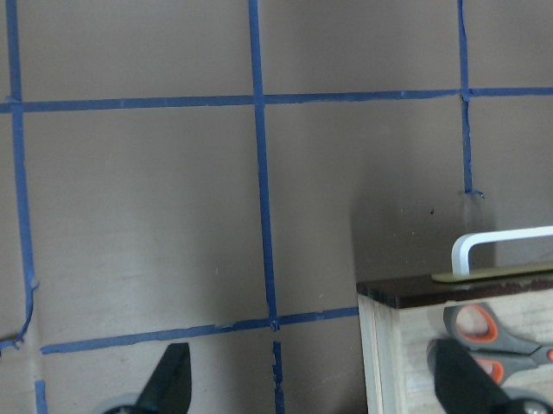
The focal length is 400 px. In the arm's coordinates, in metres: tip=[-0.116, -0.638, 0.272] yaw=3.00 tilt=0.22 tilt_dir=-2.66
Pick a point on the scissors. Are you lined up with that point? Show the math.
Scissors: at (499, 351)
Where the gripper would land: (247, 265)
Gap right in the picture ≈ 0.212 m
Gap up in the picture ≈ -0.070 m
Picture right, in the arm's axes = (cos(yaw), sin(yaw)) = (cos(3.00), sin(3.00)) = (-0.990, 0.141)
Picture up, in the arm's axes = (-sin(yaw), cos(yaw)) = (-0.141, -0.990)
Move = gap right · picture right + gap up · picture up = 0.212 · (-0.990, 0.141) + (-0.070) · (-0.141, -0.990) = (-0.200, 0.099) m
Target = tip + move = (-0.116, -0.638) + (-0.200, 0.099) = (-0.316, -0.539) m
Length of the move = √((-0.200)² + 0.099²) = 0.223 m
Lined up (within 0.02 m)? 0.223 ≥ 0.02, so no
